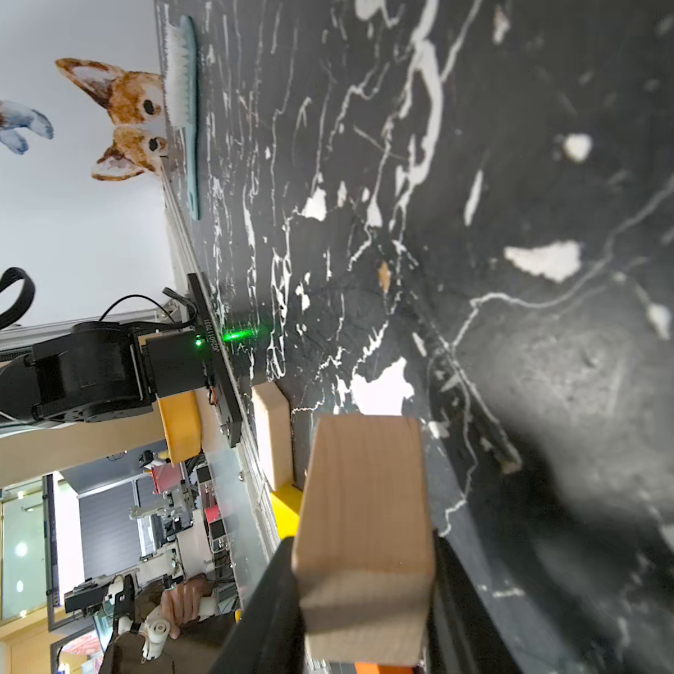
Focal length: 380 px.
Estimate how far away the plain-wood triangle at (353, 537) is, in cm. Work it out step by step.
Actual size ~ 2.7 cm
Endpoints: (297, 533), (433, 543)
Size in pixels = sqrt((433 - 297)**2 + (543 - 533)**2) = 136 px
Depth = focal length * actual size / size in pixels = 380 * 2.7 / 136 = 7.5 cm
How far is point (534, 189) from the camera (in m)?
0.069
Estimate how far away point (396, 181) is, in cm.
10.3
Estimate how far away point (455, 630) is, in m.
0.067
